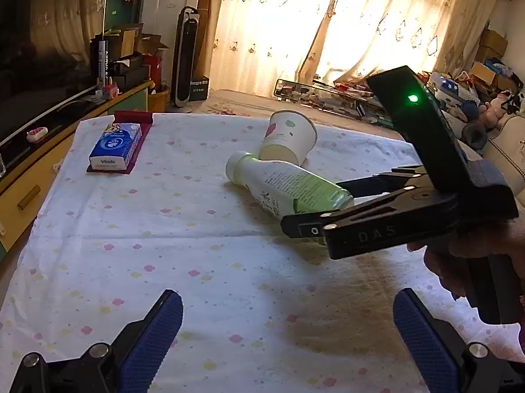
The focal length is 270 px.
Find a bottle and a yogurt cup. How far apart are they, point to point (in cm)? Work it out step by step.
Bottle: pixel (285, 189), depth ≈ 25.7 cm
Yogurt cup: pixel (290, 137), depth ≈ 34.0 cm
Difference across the image ≈ 7.8 cm
Depth difference = 34.0 − 25.7 = 8.3 cm
Distance = √(difference across the image² + depth difference²) = √(7.8² + 8.3²) = 11.4 cm
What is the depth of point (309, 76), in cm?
253.7
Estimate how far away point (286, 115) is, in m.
0.368
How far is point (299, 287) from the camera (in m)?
0.242
